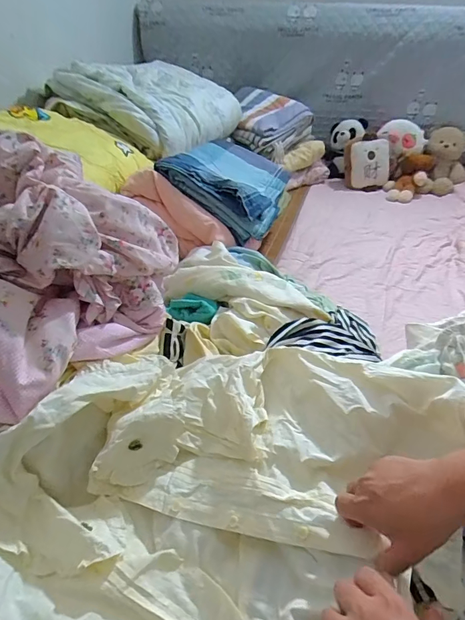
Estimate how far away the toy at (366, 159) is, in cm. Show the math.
Edge pixels: (366, 135), (366, 190)
True span ≈ 21.5 cm
Span in pixels = 190 − 135 = 55 px
Focal length ≈ 400 px
Depth = focal length × true span / span in pixels = 400 × 21.5 / 55 = 156.4 cm
